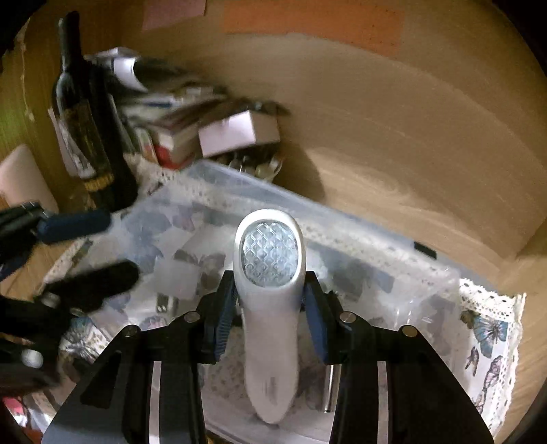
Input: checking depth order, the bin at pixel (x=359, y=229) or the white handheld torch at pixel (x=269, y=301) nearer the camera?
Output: The white handheld torch.
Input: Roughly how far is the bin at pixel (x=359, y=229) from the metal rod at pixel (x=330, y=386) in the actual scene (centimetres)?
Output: 16.2 cm.
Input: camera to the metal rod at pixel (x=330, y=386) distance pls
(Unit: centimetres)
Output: 12.3 cm.
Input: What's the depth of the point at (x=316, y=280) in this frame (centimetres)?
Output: 11.1 cm.
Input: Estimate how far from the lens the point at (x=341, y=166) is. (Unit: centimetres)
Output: 25.1 cm.
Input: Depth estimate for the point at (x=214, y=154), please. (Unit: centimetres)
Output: 22.8 cm.
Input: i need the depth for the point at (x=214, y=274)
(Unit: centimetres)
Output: 19.3 cm.
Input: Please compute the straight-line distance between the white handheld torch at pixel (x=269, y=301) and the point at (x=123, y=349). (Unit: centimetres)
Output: 7.5 cm.
